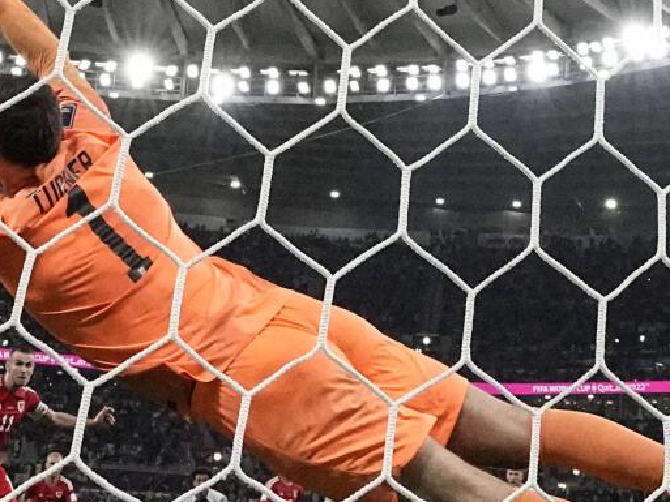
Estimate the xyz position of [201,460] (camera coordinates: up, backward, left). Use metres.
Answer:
(-3.24, -16.80, 2.04)

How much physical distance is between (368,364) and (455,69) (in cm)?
1332

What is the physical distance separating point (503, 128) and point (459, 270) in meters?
2.94

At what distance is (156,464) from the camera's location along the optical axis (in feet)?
56.8

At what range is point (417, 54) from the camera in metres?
15.8

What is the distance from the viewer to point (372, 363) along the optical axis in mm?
2410

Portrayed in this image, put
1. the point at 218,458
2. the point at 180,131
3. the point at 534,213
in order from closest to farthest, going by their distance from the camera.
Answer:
the point at 534,213 → the point at 218,458 → the point at 180,131

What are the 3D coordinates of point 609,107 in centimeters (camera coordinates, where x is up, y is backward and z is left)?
(204, -1673, -385)

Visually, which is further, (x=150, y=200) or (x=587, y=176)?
(x=587, y=176)

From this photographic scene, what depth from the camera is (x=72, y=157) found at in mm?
2535

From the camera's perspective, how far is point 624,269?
19158 millimetres

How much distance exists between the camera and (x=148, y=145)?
16.9 metres

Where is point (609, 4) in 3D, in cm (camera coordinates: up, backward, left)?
(310, -1482, -339)

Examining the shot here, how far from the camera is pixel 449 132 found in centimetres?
1775

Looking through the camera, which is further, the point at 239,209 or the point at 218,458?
the point at 239,209

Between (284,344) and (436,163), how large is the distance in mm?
16606

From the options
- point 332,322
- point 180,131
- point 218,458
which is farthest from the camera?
point 180,131

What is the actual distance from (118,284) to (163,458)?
15501 mm

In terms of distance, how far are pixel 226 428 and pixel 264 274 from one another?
15.1m

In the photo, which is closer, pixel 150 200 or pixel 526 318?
pixel 150 200

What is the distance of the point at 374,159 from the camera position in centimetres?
1753

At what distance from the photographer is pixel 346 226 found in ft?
65.5

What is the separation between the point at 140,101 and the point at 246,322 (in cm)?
1392
